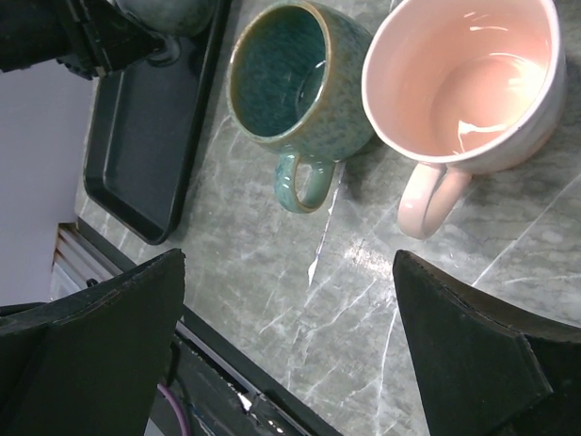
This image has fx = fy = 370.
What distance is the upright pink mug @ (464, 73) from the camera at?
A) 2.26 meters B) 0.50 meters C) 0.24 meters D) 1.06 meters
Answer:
C) 0.24 meters
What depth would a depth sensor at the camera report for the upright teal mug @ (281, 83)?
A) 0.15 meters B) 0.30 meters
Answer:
B) 0.30 meters
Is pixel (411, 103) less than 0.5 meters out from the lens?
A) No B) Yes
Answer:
B) Yes
